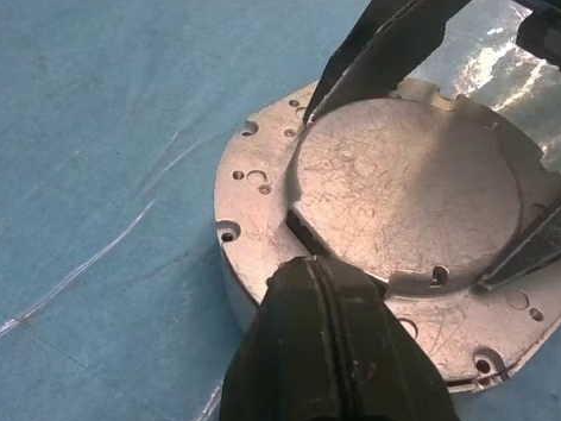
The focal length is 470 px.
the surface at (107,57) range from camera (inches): 8
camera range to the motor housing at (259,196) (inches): 5
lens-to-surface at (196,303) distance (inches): 5
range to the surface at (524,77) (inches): 9
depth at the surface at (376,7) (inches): 5
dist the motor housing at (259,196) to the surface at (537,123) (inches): 6
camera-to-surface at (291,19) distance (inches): 9
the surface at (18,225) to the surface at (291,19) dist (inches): 6
